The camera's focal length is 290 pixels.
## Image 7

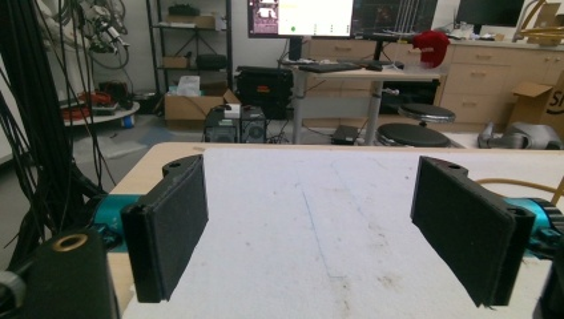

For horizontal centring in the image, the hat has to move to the left.
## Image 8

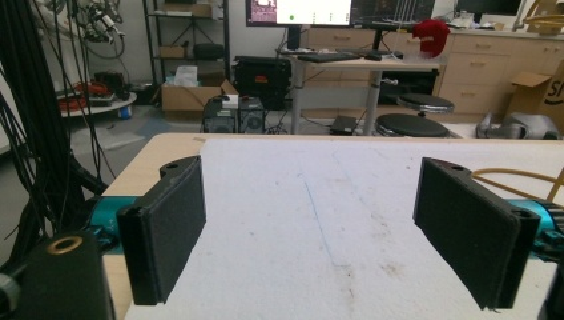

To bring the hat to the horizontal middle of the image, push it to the left.
